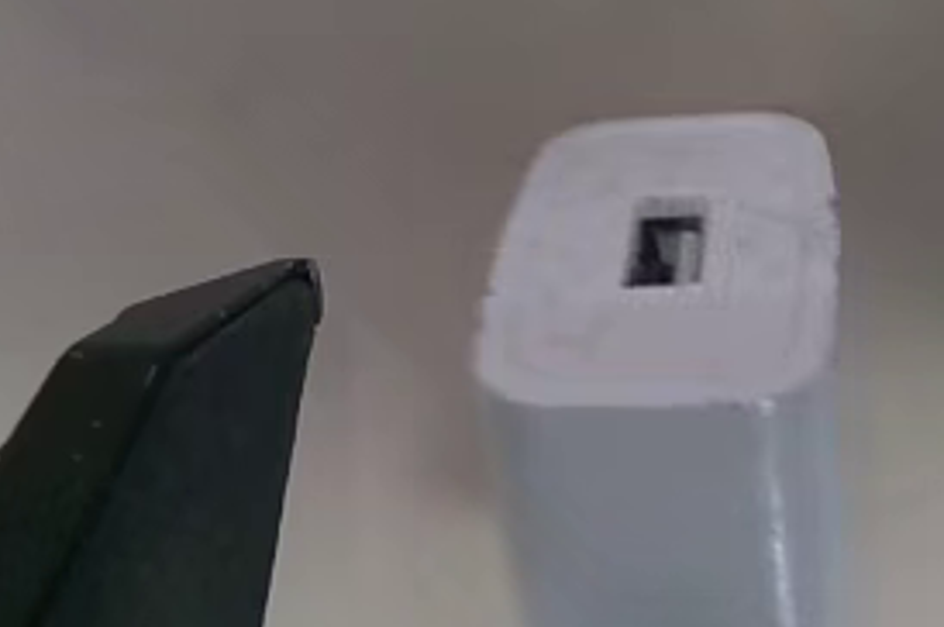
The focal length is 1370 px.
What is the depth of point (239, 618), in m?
0.085
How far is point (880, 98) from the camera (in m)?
0.102
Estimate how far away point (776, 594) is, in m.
0.086
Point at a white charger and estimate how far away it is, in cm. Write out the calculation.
Location: (652, 363)
Opposite edges: (507, 519), (841, 505)
Size in the image = √((841 - 507)² + (519 - 505)²) = 334 px
Actual size ≈ 2.1 cm
Depth = focal length × actual size / size in the image = 1370 × 2.1 / 334 = 8.6 cm
